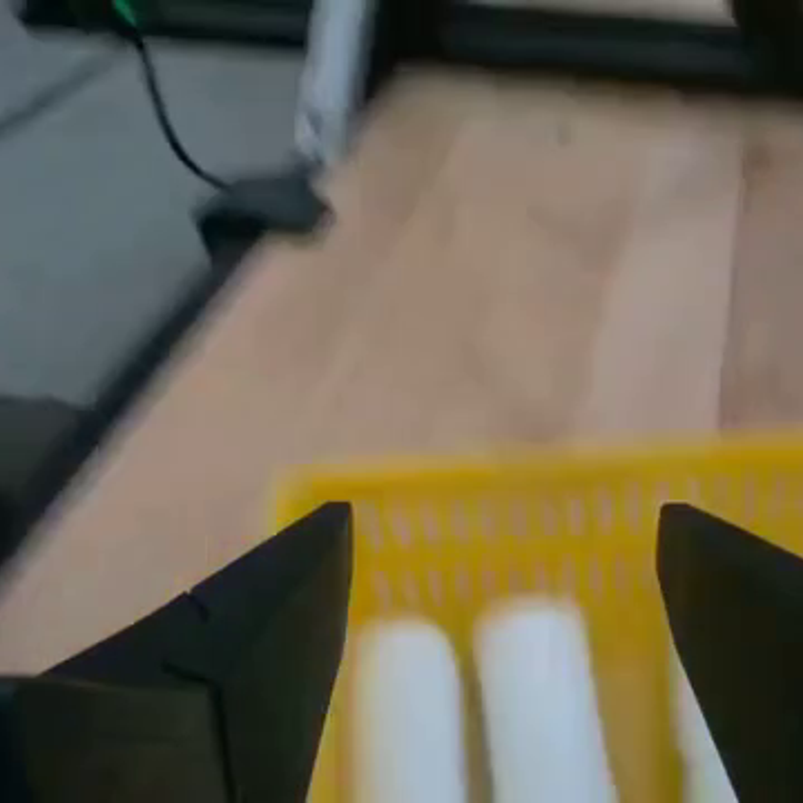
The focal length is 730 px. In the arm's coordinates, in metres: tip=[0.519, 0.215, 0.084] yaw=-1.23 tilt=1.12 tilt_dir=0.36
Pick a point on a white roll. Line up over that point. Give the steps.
White roll: pixel (531, 645)
Spot straight below the gripper: (510, 712)
Offset right in the picture: about 0.006 m
Offset up in the picture: about 0.014 m
Picture right, in the arm's axes = (cos(yaw), sin(yaw)) = (cos(-1.23), sin(-1.23)) = (0.334, -0.942)
Picture up, in the arm's axes = (-sin(yaw), cos(yaw)) = (0.942, 0.334)
Move = offset right * picture right + offset up * picture up = 0.006 * (0.334, -0.942) + 0.014 * (0.942, 0.334) = (0.015, -0.001) m
New position = tip + move = (0.519, 0.215) + (0.015, -0.001) = (0.534, 0.214) m
Length of the move = sqrt(0.015^2 + (-0.001)^2) = 0.015 m
Lined up to begin with (within 0.02 m)? 0.015 < 0.02, so yes
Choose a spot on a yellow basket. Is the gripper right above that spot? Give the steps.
Yellow basket: pixel (482, 531)
Spot straight below the gripper: (510, 712)
Offset right in the picture: about -0.005 m
Offset up in the picture: about 0.040 m
Picture right, in the arm's axes = (cos(yaw), sin(yaw)) = (cos(-1.23), sin(-1.23)) = (0.334, -0.942)
Picture up, in the arm's axes = (-sin(yaw), cos(yaw)) = (0.942, 0.334)
Move = offset right * picture right + offset up * picture up = -0.005 * (0.334, -0.942) + 0.040 * (0.942, 0.334) = (0.036, 0.018) m
New position = tip + move = (0.519, 0.215) + (0.036, 0.018) = (0.555, 0.233) m
Length of the move = sqrt(0.036^2 + 0.018^2) = 0.040 m
Lined up (within 0.02 m)? 0.040 >= 0.02, so no
